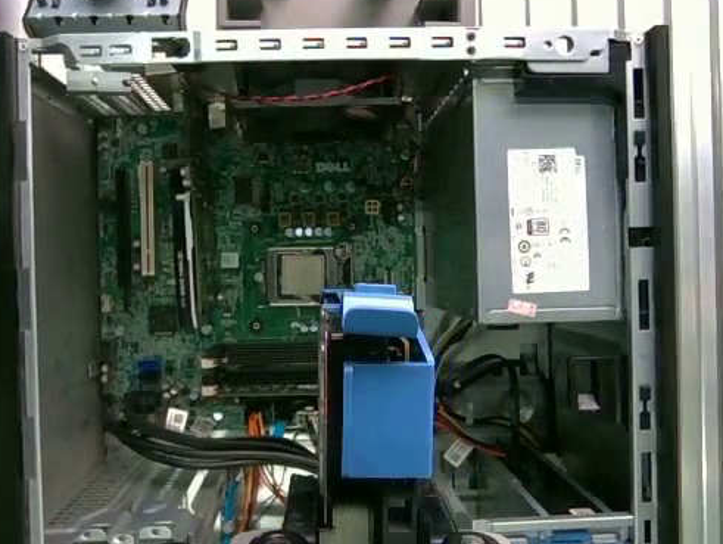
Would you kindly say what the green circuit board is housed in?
An open metal computer case
Quick one: depth of the grey power supply located at column 545, row 217? Use millimetres.
319 mm.
Camera distance of the motherboard located at column 259, row 233? Use millimetres.
445 mm.
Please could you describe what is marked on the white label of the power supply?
Printed text, symbols and a square code
Distance of the spot at column 379, row 33 from the lens? Use millimetres.
295 mm.
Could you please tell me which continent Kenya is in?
Africa
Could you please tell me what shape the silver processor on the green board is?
Roughly square
